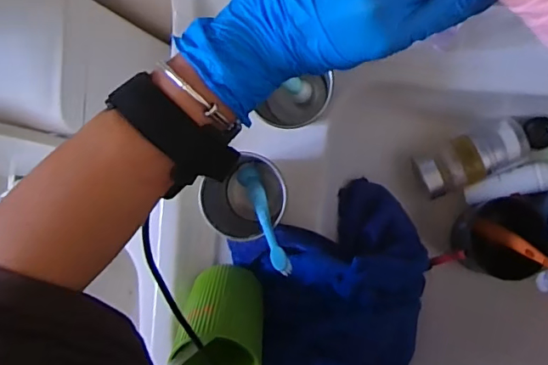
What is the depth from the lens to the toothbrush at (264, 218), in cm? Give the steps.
Edge pixels: (243, 164), (288, 275)
True span parallel to the image plane ≈ 10.8 cm
Span in pixels = √((288 − 243)² + (275 − 164)²) = 120 px
Focal length ≈ 500 px
Depth = focal length × true span ÷ span in pixels = 500 × 10.8 ÷ 120 = 45.0 cm
